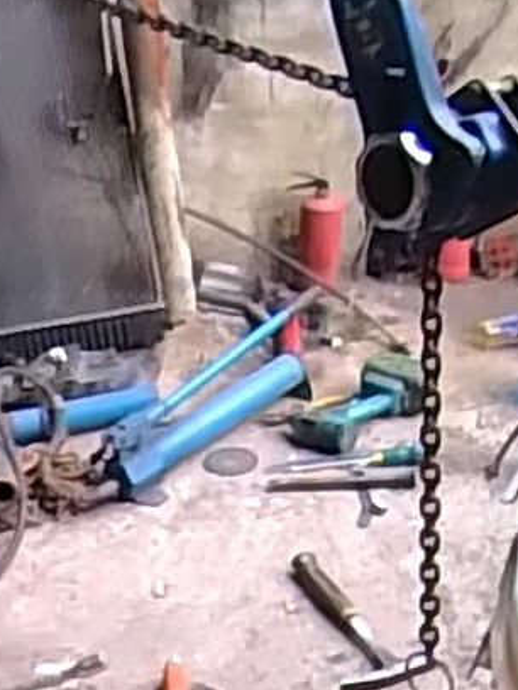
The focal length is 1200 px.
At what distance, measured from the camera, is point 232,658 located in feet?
5.59

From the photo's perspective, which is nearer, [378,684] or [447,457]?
[378,684]

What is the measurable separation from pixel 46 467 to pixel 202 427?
0.31 m

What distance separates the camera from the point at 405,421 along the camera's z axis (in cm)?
230.7

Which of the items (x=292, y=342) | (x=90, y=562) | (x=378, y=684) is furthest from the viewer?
(x=292, y=342)

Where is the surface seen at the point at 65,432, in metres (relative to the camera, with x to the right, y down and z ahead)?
(-0.380, 0.172, 2.357)

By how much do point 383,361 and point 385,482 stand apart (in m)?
0.36

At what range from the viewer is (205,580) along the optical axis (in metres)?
1.88

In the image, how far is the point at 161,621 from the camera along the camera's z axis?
179.6cm

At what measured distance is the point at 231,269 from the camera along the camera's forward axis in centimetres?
295.6

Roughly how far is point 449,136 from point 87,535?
135.8cm

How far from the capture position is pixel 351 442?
7.287 ft

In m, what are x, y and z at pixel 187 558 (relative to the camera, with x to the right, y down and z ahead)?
(-0.118, 0.352, 1.958)

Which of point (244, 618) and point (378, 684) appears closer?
point (378, 684)

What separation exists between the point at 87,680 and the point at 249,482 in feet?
1.98

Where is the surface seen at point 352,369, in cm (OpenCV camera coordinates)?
(20.4, 5.5, 260.8)

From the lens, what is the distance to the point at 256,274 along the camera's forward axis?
295.4 centimetres

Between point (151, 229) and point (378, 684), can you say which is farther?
point (151, 229)

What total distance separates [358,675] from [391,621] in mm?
121

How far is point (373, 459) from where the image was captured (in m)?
2.19

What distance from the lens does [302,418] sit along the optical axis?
90.60 inches

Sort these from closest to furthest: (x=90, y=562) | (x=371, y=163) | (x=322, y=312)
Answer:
(x=371, y=163), (x=90, y=562), (x=322, y=312)

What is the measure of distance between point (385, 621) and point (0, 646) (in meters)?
0.58
